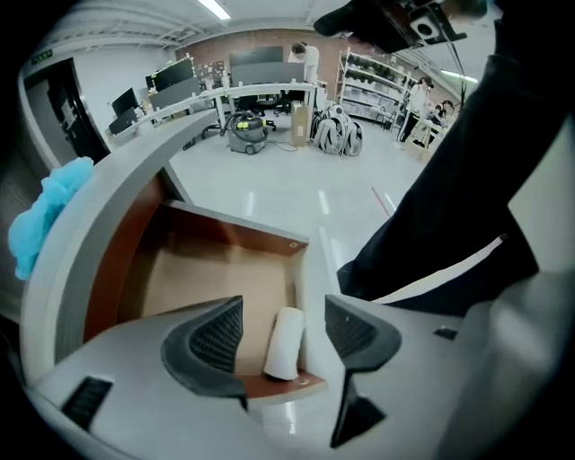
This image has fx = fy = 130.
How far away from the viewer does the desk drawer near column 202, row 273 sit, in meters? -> 0.171 meters
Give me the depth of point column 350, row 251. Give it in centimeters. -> 84.7 centimeters
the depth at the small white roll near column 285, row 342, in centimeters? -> 14.5 centimeters
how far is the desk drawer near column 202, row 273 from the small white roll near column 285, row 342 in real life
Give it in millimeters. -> 146 millimeters
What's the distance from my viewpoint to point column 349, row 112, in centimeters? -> 272.9 centimeters
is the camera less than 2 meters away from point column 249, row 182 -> Yes
